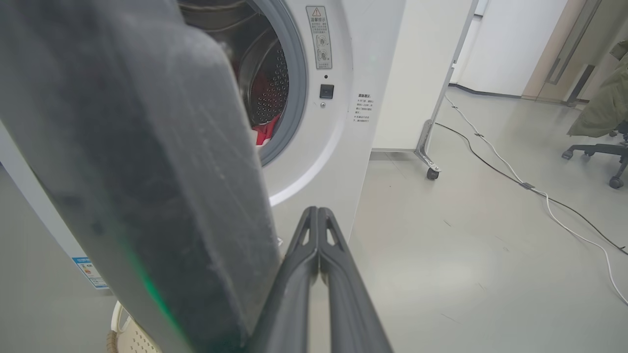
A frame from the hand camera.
Relative to the camera, the spot at pixel (554,84) sits at a depth of 2.70 m.
The camera sees the spot at pixel (446,317) at a depth of 0.53 m.
The segment joining the spot at pixel (549,153) and the spot at pixel (482,111) has a length of 0.75 m.
The distance between the lens and the spot at pixel (562,65) is 2.57 m.
